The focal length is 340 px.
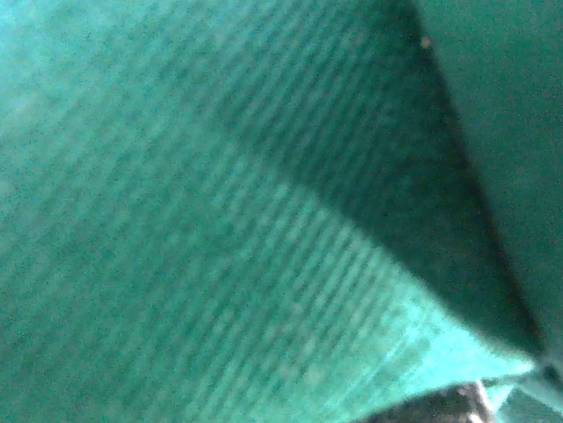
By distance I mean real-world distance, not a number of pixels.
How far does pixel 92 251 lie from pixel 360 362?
0.02 meters

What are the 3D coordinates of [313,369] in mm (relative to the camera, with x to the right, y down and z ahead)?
(2, 10, 23)

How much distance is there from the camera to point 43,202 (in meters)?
0.02

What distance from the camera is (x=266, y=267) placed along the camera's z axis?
0.075 ft

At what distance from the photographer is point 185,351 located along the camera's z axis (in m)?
0.02

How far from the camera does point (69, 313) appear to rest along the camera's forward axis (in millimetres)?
20

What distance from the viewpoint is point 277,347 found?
22 mm

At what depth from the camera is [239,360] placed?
2.2 cm

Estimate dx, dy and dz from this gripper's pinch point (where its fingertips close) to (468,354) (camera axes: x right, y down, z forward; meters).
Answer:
(0.023, -0.013, -0.121)

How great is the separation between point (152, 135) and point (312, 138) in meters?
0.01

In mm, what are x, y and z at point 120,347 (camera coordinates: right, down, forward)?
(-10, 8, 20)

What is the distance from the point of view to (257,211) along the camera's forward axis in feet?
0.08

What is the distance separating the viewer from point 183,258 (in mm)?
22

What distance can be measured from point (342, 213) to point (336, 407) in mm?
13

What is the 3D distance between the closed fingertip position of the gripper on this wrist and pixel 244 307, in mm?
128

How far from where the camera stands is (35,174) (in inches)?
0.79

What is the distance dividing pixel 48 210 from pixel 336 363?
2.0 centimetres

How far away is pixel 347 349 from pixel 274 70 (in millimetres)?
20

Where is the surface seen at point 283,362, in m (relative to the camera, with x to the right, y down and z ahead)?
(0.000, 0.010, 0.022)
